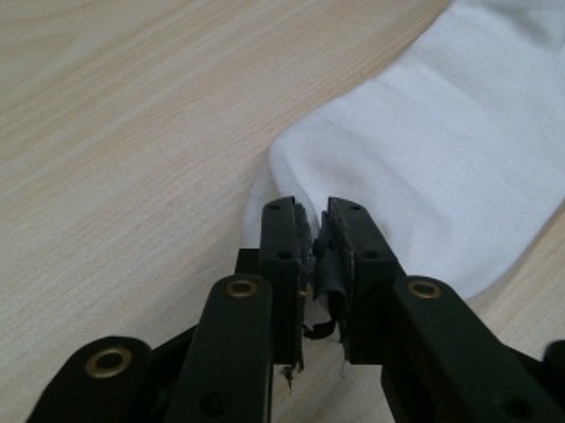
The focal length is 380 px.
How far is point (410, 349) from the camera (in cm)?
6.1
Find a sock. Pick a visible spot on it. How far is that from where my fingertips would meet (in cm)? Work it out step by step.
Where the fingertips would meet: pixel (311, 237), depth ≈ 11.4 cm
Sock: pixel (472, 148), depth ≈ 13.1 cm
Forward = object depth - fingertip depth = 13.1 - 11.4 = 1.7 cm
Right of the fingertips ≈ 5.7 cm
Down from the fingertips ≈ -2.9 cm
Total distance = sqrt(forward^2 + right^2 + down^2) = sqrt(1.7^2 + 5.7^2 + (-2.9)^2) = 6.6 cm
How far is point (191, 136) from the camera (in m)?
0.142
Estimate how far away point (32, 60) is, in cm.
15.0
